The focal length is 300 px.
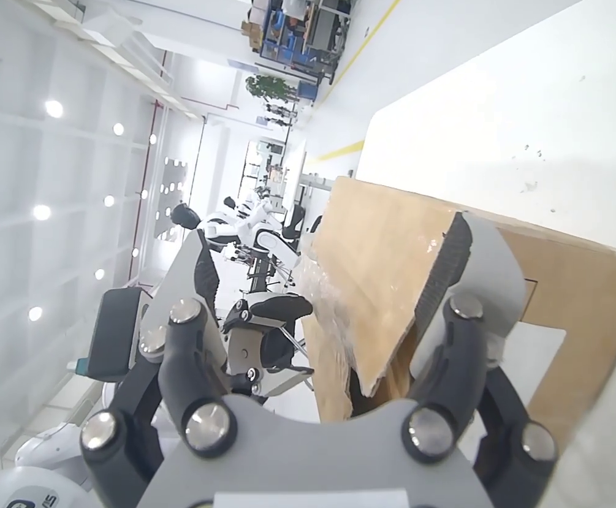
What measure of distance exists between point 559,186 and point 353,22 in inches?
207.93

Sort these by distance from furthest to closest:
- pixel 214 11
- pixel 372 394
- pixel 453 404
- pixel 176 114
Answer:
pixel 176 114 > pixel 214 11 > pixel 372 394 > pixel 453 404

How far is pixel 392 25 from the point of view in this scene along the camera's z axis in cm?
250.5

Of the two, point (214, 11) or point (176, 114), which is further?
point (176, 114)

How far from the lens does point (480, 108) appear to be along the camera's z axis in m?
0.365

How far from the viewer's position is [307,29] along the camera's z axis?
4437mm

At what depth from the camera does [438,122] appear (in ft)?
1.537

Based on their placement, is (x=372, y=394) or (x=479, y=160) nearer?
(x=372, y=394)

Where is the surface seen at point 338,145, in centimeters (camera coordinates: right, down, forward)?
(35.3, -140.0, 371.8)

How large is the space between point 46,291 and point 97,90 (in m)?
3.452

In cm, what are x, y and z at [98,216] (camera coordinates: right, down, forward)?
(-400.5, -71.3, 561.8)

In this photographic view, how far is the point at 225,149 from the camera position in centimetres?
702.9

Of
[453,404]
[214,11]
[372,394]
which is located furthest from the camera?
[214,11]

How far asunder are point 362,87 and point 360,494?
144.81 inches

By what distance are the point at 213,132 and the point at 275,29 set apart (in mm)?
3020

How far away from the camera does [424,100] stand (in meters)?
0.527

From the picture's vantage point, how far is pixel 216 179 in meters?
7.160

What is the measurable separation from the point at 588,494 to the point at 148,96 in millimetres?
8068

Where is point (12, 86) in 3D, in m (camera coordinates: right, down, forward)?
(-3.746, -2.094, 3.422)

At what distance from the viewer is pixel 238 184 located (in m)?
7.196

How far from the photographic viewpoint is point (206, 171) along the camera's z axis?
7091 millimetres

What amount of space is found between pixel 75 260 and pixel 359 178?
6.193 m
